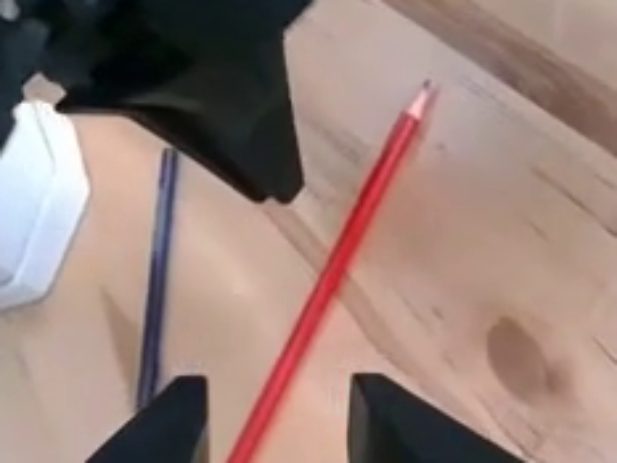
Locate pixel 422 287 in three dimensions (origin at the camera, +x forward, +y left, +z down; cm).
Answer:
(30.9, -3.9, 2.0)

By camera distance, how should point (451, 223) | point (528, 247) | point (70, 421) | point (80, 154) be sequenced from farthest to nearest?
point (80, 154)
point (70, 421)
point (451, 223)
point (528, 247)

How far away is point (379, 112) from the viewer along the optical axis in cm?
34.9

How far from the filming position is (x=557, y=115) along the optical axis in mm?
296

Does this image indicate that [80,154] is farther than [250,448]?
Yes

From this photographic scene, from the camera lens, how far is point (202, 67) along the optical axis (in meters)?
0.226

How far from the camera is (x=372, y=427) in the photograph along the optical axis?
0.307 feet

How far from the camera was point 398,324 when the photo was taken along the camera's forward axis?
1.021 feet

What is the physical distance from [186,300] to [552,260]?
0.573ft

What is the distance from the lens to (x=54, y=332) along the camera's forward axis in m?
0.458

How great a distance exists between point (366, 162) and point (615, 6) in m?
0.103

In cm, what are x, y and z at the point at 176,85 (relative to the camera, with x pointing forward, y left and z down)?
(23.5, 3.7, -4.0)

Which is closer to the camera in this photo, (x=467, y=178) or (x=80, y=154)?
(x=467, y=178)

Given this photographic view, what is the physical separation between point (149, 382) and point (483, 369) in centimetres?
17.0

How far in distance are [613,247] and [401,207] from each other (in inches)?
3.24

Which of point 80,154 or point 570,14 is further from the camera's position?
point 80,154

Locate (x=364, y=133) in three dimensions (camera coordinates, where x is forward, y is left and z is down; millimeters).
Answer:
(351, -21, -39)

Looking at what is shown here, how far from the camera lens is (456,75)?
32.9cm

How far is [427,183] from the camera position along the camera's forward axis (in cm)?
32.2

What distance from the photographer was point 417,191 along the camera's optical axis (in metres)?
0.324

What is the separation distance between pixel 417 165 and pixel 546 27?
64 mm

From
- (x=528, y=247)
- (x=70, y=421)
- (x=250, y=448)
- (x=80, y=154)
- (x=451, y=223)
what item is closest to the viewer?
(x=528, y=247)

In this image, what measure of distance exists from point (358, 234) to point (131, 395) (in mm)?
143
